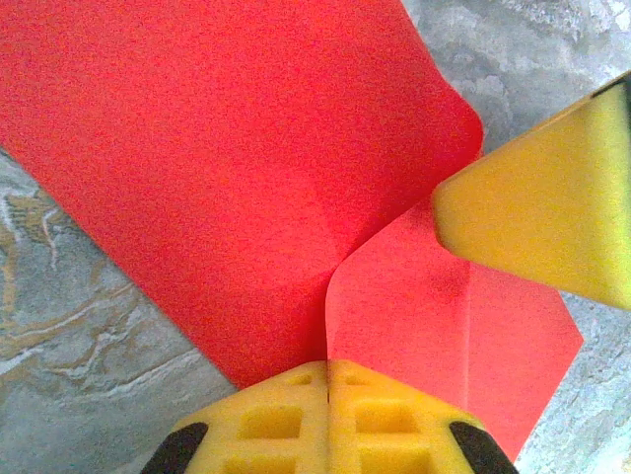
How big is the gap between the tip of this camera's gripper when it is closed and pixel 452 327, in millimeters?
44

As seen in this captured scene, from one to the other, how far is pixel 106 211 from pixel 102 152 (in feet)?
0.04

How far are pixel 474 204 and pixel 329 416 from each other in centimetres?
4.9

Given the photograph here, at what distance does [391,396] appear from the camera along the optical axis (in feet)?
0.23

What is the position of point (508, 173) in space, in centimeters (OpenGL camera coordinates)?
(3.5, 1.2, -7.1)

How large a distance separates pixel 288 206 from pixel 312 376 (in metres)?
0.04

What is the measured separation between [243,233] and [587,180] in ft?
0.21

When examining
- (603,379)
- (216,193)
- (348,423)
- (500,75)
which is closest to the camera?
(348,423)

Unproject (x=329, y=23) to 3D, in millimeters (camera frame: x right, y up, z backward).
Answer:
(2, 54, -97)

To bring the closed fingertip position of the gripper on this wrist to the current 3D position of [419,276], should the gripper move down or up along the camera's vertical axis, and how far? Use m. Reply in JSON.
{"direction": "up", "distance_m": 0.024}

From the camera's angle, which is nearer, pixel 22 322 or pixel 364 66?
pixel 22 322

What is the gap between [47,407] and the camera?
0.227 ft

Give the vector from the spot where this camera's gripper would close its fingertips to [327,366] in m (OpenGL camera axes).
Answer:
(0.000, 0.007, 0.008)

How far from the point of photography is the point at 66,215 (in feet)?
0.23

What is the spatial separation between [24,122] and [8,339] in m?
0.04

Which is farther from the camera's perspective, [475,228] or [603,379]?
[603,379]

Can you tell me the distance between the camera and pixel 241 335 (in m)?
0.09

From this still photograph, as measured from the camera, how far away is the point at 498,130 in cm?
12.5

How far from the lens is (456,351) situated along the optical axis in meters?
0.12

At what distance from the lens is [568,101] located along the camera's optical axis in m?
0.14

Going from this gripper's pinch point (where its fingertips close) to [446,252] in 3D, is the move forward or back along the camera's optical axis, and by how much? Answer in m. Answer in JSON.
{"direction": "forward", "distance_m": 0.019}

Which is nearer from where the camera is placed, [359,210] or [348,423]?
[348,423]

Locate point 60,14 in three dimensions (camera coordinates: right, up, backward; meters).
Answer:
(-0.048, 0.041, -0.070)

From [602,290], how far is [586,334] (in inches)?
4.30

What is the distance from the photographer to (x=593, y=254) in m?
0.06

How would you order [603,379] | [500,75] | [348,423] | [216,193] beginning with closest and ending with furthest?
[348,423] < [216,193] < [500,75] < [603,379]

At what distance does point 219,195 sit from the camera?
8.4 cm
